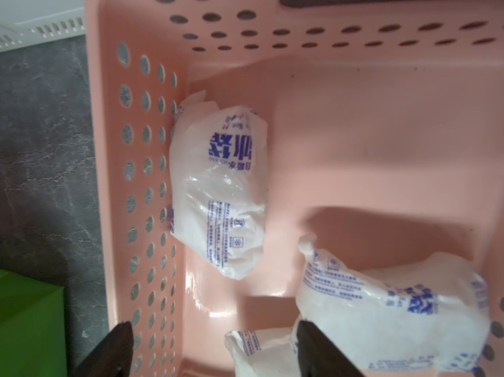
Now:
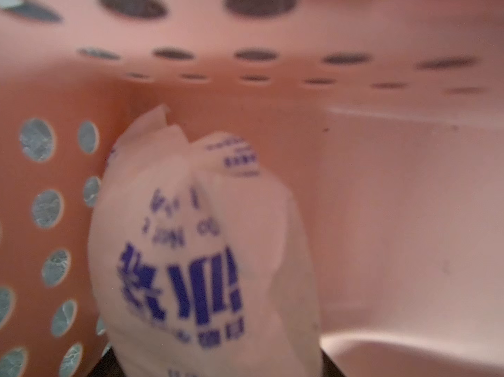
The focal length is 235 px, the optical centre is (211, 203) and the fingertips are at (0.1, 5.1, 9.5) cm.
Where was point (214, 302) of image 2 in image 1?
[245, 152]
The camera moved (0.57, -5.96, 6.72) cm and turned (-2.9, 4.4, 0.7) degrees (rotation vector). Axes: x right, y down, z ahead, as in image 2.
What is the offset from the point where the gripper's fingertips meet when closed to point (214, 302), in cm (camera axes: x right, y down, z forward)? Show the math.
Match in image 1: (245, 152)
Lens distortion: small, but non-square pixels can throw off triangulation
Depth ≈ 5.6 cm
Right of the camera ≈ 0.1 cm
Down from the camera ≈ 2.2 cm
From the fingertips = (right, down, depth) - fingertips = (0.1, 2.2, 5.6) - (0.1, 5.1, 9.5) = (0.0, -2.9, -3.9) cm
Between the fingers? no
